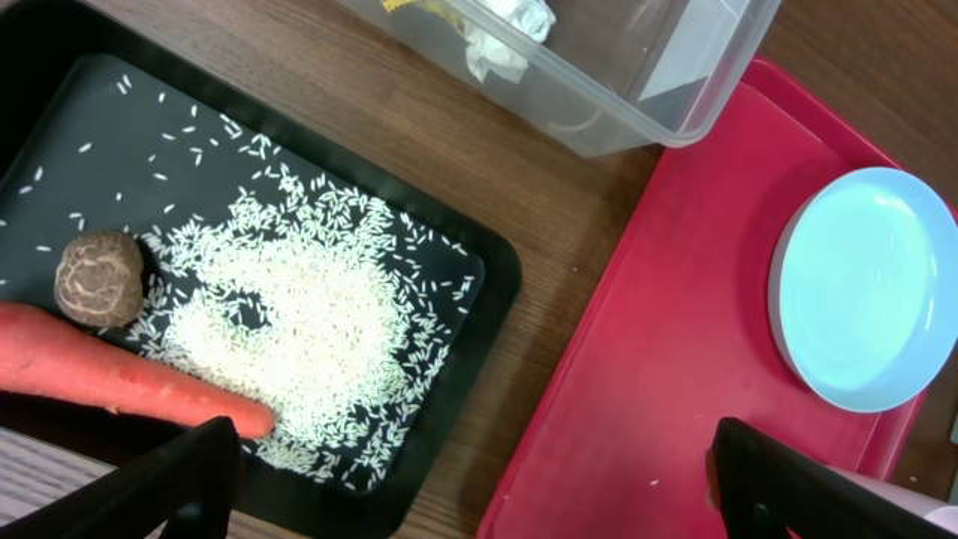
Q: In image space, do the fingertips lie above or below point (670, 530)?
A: above
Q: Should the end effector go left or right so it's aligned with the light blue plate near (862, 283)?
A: right
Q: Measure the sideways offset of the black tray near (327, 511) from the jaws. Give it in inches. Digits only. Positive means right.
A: -3.5
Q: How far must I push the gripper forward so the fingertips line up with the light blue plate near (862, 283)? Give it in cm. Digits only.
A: 26.9
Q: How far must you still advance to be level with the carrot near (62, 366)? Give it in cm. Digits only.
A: 11.1
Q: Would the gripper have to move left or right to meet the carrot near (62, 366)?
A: left
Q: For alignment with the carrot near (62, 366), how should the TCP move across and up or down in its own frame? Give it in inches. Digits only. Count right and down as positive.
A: (-7.7, 2.6)
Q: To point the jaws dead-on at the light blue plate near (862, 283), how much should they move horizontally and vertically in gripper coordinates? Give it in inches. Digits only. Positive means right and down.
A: (12.0, 4.1)
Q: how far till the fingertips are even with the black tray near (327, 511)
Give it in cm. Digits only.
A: 12.0
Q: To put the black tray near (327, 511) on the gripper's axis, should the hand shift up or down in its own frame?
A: down
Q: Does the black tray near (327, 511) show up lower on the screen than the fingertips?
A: yes
